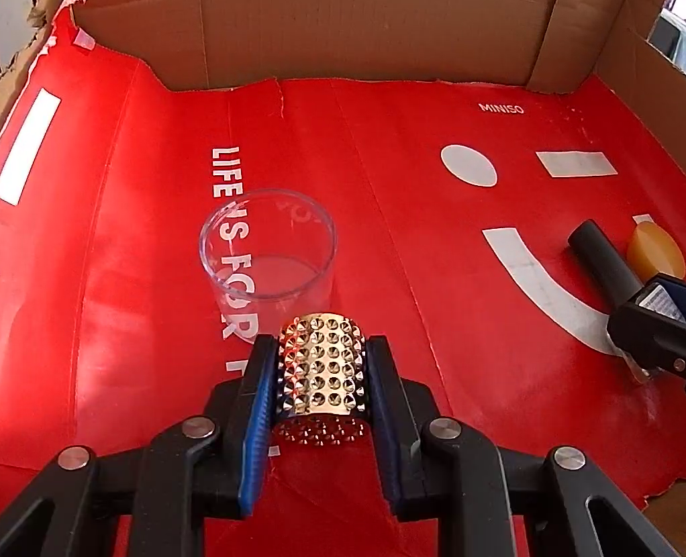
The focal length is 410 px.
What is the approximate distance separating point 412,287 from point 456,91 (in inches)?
6.08

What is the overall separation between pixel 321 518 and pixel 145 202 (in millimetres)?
131

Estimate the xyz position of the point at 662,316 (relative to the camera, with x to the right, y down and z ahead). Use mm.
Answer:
(122, 17, 124)

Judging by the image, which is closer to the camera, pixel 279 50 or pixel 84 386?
pixel 84 386

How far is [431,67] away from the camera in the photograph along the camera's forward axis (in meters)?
0.228

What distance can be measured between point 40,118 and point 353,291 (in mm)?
141

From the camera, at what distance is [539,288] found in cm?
15.9

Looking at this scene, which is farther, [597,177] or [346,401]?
[597,177]

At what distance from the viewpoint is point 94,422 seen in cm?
9.7

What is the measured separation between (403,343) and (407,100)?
0.151 m

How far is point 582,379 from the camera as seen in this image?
0.140 metres

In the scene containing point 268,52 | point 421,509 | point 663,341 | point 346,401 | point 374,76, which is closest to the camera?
point 421,509

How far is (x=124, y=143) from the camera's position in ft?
0.497

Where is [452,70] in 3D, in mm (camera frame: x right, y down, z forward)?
(71, -130, 233)

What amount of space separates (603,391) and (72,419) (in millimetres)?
184

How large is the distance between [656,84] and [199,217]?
0.965ft

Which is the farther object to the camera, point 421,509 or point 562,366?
point 562,366

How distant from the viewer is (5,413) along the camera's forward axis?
8.0 centimetres

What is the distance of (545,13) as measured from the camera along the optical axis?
202 millimetres

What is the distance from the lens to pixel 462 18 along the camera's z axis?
0.201 meters

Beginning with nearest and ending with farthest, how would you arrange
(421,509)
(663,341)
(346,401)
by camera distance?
1. (421,509)
2. (346,401)
3. (663,341)

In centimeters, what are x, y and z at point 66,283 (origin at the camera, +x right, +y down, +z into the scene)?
(-8.7, 0.3, 11.1)

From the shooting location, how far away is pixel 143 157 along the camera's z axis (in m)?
0.159
